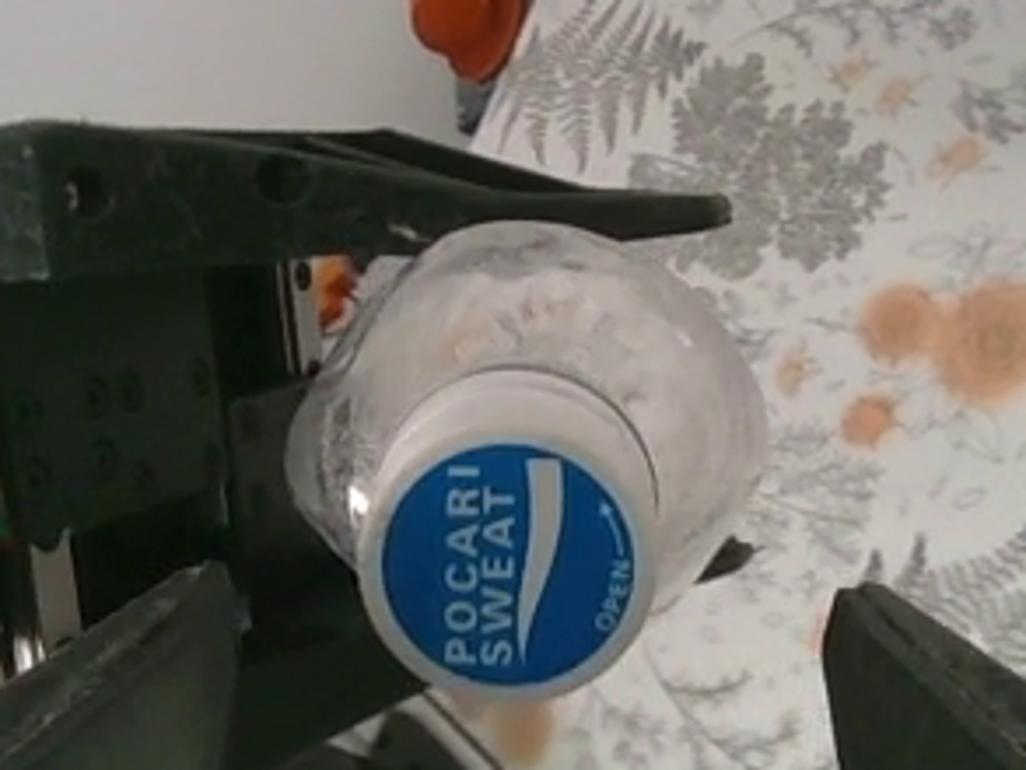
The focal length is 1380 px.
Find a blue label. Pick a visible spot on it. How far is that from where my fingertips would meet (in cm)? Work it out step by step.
Where the fingertips would meet: at (526, 602), depth: about 14.9 cm
Blue label: at (509, 561), depth: about 13.1 cm
Ahead = object depth - fingertip depth = 13.1 - 14.9 = -1.8 cm
Right of the fingertips: about -0.1 cm
Down from the fingertips: about -0.6 cm
Distance = sqrt(ahead^2 + right^2 + down^2) = sqrt((-1.8)^2 + (-0.1)^2 + (-0.6)^2) = 1.9 cm
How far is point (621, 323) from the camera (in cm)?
17.0
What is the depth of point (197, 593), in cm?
13.8
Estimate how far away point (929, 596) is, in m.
0.48
